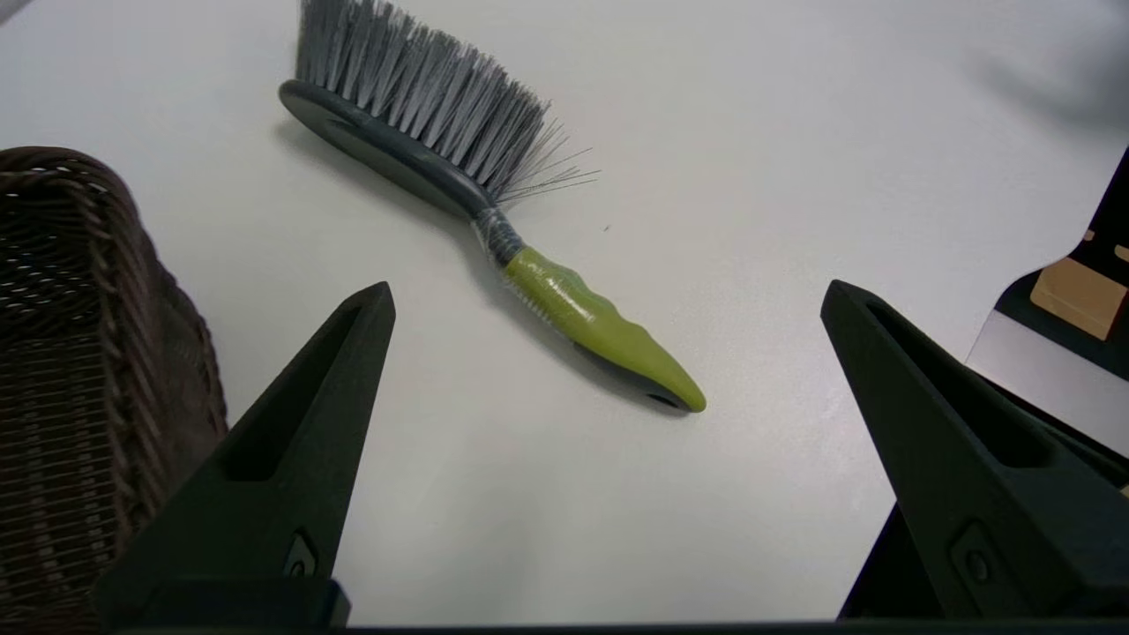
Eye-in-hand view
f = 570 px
**Question:** the lime-green handle near 617,342 how wide
Give it in centimetres. Use a full sentence.
**Answer:** The true width of the lime-green handle near 617,342 is 2.4 cm.

**Question:** Camera distance of the lime-green handle near 617,342? Give it in centimetres. Use a full sentence.
**Answer:** The depth of the lime-green handle near 617,342 is 27.0 cm.

**Question:** Give an estimate of the distance between the brush near 398,91 and the lime-green handle near 617,342. Give it in centimetres. Use a full sentence.
**Answer:** The direct distance between the brush near 398,91 and the lime-green handle near 617,342 works out to 17.0 cm.

**Question:** Give the true size of the lime-green handle near 617,342 along its longest axis. Give it in centimetres. Use a full sentence.
**Answer:** From one end to the other, the lime-green handle near 617,342 is roughly 11.6 cm.

